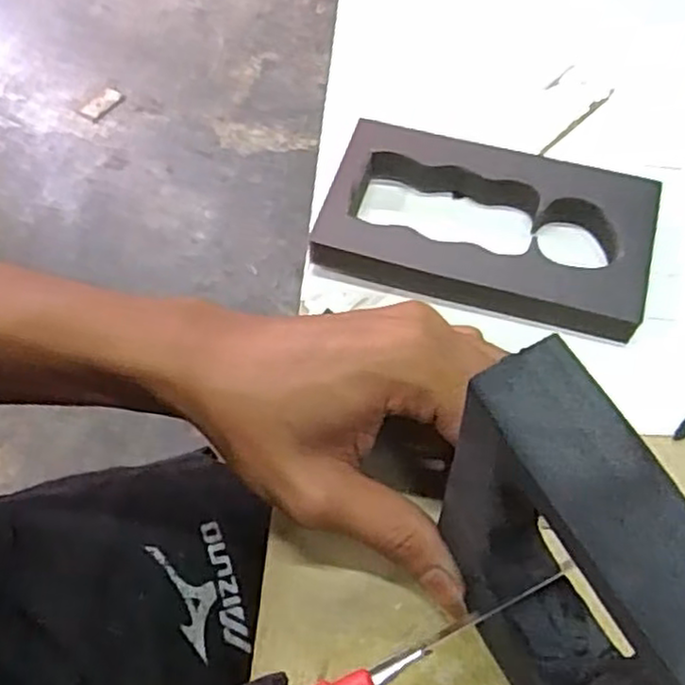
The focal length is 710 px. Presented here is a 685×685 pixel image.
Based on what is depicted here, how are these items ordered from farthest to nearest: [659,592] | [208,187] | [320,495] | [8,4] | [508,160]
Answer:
[8,4]
[208,187]
[508,160]
[320,495]
[659,592]

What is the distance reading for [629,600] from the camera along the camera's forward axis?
0.387 ft

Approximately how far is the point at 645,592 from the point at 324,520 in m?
0.132

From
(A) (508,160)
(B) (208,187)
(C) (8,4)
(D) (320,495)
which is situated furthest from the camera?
(C) (8,4)

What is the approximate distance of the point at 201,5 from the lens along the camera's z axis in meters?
1.414

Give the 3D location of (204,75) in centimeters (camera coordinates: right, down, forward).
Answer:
(-25.4, -49.1, 130.1)

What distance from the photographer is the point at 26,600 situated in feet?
1.086

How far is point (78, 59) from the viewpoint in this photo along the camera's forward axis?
4.554 ft

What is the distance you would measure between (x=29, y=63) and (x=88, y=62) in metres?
0.141

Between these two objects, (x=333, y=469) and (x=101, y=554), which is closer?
(x=333, y=469)

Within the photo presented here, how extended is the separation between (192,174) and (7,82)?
491 mm

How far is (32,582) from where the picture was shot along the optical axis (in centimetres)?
33.6

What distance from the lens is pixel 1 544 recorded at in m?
0.344

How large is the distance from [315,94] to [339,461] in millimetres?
1135

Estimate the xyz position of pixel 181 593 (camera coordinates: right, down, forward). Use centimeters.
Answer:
(-8.0, 12.4, 35.1)

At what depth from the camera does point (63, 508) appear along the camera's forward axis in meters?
0.368

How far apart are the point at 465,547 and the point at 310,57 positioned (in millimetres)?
1207

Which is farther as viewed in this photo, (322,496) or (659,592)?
(322,496)

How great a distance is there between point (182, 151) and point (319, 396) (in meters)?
1.099

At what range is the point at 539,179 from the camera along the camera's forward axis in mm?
315

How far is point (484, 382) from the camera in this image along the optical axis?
137 millimetres

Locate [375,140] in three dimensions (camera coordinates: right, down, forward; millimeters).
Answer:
(15, -94, 328)

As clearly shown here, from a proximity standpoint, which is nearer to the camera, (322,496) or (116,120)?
(322,496)
